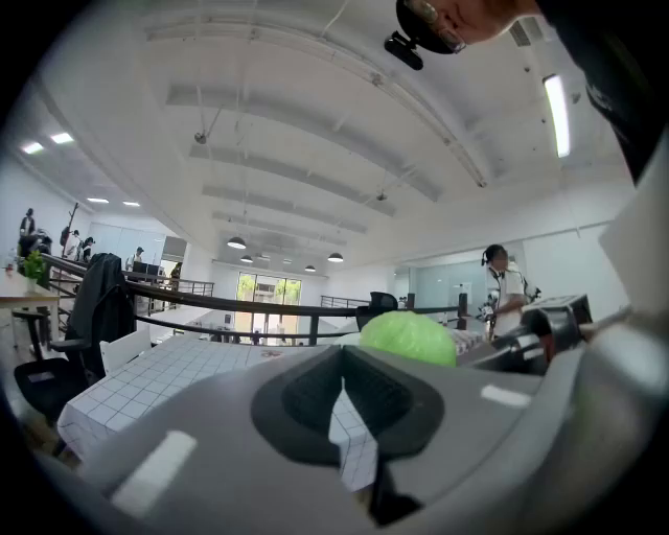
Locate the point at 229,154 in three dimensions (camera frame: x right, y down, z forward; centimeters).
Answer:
(-227.1, -241.6, 251.2)

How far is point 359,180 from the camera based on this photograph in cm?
334.5

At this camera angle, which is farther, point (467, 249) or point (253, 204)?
point (253, 204)

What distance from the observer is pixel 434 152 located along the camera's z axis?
2196mm

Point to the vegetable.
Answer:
(408, 338)

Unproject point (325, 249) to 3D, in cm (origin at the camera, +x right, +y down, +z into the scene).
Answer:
(-49.8, -82.4, 669.6)

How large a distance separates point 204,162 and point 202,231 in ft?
8.52

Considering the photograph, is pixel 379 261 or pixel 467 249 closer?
pixel 467 249

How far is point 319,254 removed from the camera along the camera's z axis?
22.420 ft

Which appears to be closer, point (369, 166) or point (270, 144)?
point (270, 144)

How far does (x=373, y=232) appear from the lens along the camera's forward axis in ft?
17.60

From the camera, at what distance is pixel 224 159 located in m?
2.50

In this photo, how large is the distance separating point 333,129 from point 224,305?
2.79 metres

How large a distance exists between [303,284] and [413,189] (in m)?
4.92

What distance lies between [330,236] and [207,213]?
4420 millimetres

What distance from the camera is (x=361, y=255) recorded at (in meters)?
5.66

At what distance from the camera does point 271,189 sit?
374.2cm

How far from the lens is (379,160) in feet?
8.34
